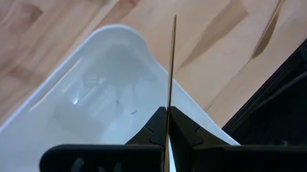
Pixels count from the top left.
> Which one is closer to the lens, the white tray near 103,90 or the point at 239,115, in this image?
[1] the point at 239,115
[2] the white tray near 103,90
2
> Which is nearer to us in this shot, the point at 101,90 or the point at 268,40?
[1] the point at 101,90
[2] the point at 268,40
1
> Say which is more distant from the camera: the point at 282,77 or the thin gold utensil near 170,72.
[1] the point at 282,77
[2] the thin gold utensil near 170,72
1
